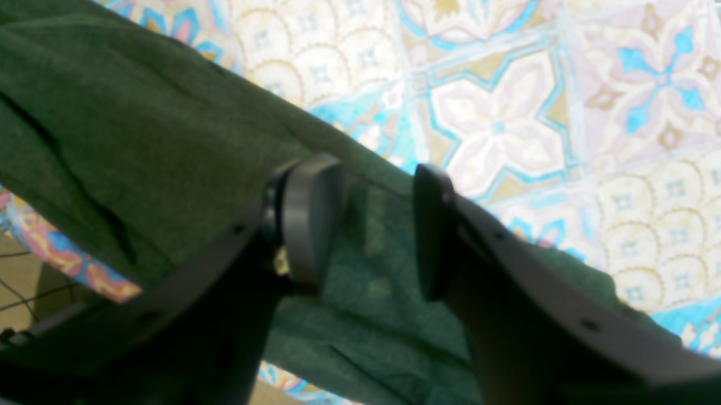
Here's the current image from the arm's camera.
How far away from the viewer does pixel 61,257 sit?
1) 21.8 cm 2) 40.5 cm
1) 21.8 cm
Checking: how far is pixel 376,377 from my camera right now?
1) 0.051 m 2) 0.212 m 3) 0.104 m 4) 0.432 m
2) 0.212 m
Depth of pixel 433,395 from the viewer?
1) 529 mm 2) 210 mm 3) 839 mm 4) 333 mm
2) 210 mm
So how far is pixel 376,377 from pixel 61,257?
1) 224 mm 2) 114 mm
1) 224 mm
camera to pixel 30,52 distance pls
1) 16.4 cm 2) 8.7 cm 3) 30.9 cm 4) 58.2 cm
1) 16.4 cm
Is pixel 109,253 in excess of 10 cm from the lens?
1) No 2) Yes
2) Yes
